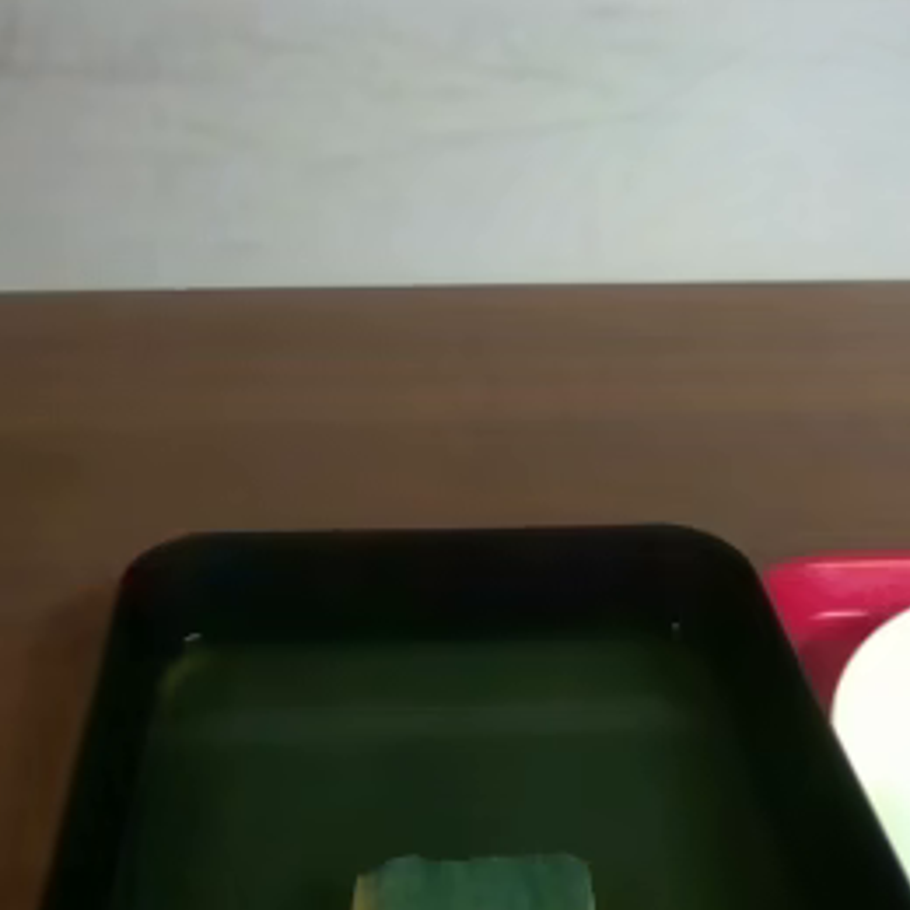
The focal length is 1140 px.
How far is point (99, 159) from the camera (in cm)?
58.4
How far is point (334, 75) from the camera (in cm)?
57.0
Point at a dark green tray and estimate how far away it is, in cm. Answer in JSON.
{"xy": [456, 694], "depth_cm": 34.2}
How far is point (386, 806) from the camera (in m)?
0.304
